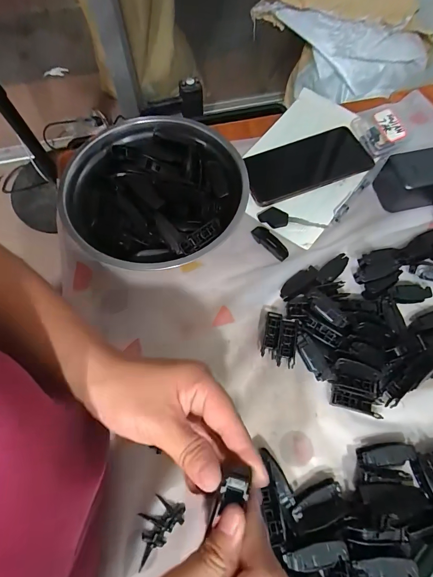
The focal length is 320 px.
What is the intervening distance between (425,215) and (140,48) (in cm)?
106.9

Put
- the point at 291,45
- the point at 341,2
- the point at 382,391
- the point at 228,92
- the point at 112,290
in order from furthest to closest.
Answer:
the point at 228,92, the point at 291,45, the point at 341,2, the point at 112,290, the point at 382,391

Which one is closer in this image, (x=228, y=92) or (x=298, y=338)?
(x=298, y=338)

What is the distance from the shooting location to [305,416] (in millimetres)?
317

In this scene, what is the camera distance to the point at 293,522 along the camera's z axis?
27.2 centimetres

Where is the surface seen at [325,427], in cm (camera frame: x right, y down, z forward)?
(10.6, 13.5, 31.5)

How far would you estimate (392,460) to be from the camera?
29.3 centimetres

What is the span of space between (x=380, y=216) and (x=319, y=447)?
27.7 cm

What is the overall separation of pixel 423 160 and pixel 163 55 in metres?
0.987

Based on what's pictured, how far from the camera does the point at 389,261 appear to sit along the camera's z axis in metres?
0.361

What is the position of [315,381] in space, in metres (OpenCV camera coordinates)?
(0.101, 0.095, 0.330)

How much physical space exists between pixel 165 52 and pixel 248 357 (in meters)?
1.101

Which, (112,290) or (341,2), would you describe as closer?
(112,290)

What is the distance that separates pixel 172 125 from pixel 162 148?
2.9 cm

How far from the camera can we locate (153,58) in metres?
1.058

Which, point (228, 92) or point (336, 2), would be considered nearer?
point (336, 2)

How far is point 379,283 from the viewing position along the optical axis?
35.4 centimetres

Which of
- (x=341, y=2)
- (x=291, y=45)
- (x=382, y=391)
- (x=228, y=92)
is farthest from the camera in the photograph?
(x=228, y=92)

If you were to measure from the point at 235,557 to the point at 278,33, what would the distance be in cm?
124.9

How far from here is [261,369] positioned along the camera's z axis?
0.338 metres

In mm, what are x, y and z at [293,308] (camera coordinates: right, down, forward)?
(83, 22, 350)

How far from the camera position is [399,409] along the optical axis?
0.315 m

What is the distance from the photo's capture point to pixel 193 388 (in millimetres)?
204
